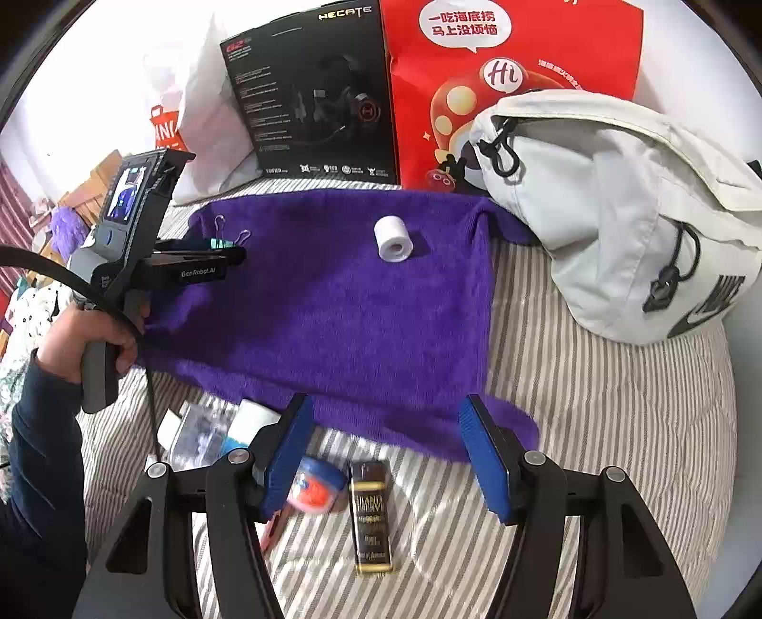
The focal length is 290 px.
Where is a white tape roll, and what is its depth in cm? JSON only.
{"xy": [393, 239], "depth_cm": 23.5}
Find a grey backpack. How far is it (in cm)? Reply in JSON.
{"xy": [619, 214], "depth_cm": 12.4}
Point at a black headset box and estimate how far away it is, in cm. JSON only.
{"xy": [315, 95], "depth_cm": 24.5}
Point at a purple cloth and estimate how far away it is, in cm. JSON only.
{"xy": [334, 310], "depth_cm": 23.6}
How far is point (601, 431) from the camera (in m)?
0.164
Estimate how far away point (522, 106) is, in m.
0.137
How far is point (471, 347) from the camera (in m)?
0.181
